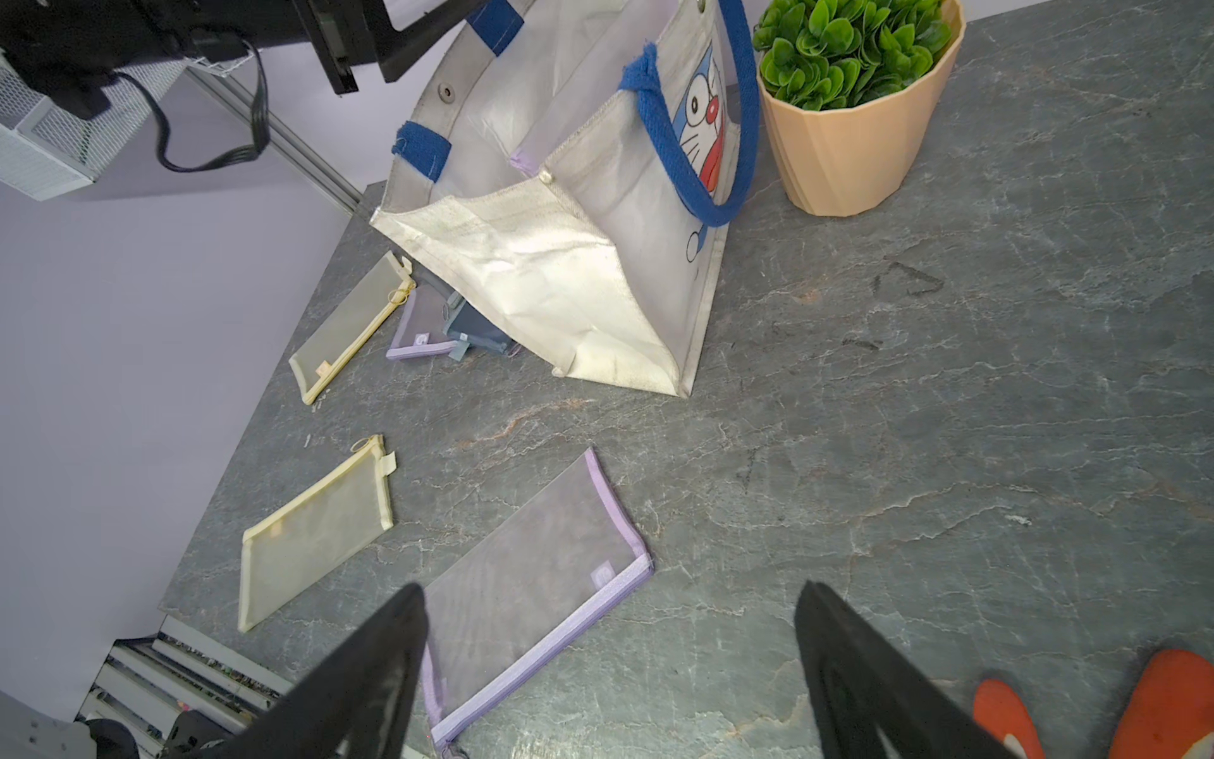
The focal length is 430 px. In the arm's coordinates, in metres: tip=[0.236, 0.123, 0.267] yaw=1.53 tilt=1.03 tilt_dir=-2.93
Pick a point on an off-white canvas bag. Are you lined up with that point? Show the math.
Off-white canvas bag: pixel (546, 276)
Spot straight below the gripper: (752, 622)
Gap right in the image ≈ -0.099 m
Gap up in the image ≈ 0.208 m
Image right, in the arm's axes = (cos(yaw), sin(yaw)) = (cos(1.53), sin(1.53)) = (0.041, 0.999)
Image up, in the arm's axes = (-sin(yaw), cos(yaw)) = (-0.999, 0.041)
Move = gap right × image right + gap up × image up = -0.099 × (0.041, 0.999) + 0.208 × (-0.999, 0.041) = (-0.212, -0.090) m
Goal = tip + move = (0.236, 0.123) + (-0.212, -0.090) = (0.024, 0.033) m
Length of the move = √((-0.212)² + (-0.090)²) = 0.230 m
Lined up (within 0.02 m)? 0.230 ≥ 0.02, so no
